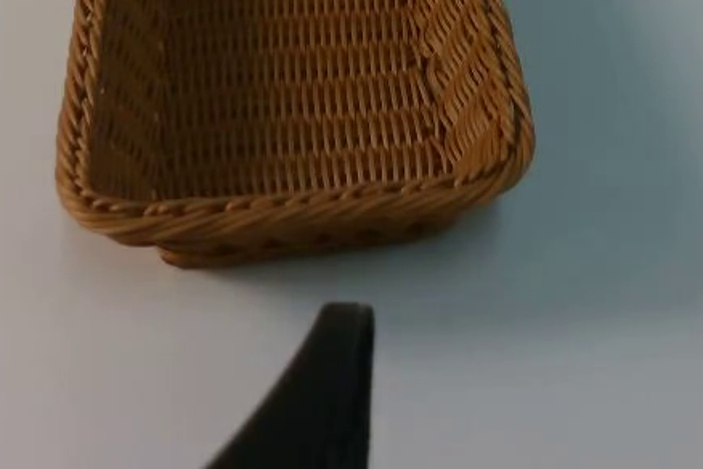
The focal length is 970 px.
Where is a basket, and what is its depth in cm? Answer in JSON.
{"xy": [284, 28], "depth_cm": 53.4}
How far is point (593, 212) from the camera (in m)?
0.464
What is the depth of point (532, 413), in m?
0.399
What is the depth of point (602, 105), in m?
0.508
